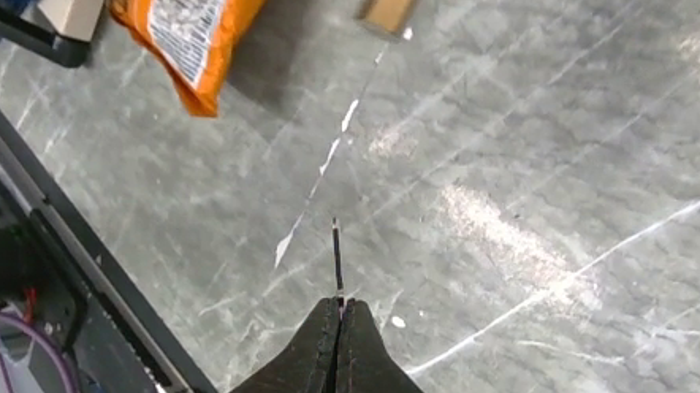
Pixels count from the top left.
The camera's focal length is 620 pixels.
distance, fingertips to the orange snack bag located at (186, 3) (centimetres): 25.8
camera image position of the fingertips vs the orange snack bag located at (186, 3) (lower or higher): lower
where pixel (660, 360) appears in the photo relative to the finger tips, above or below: below
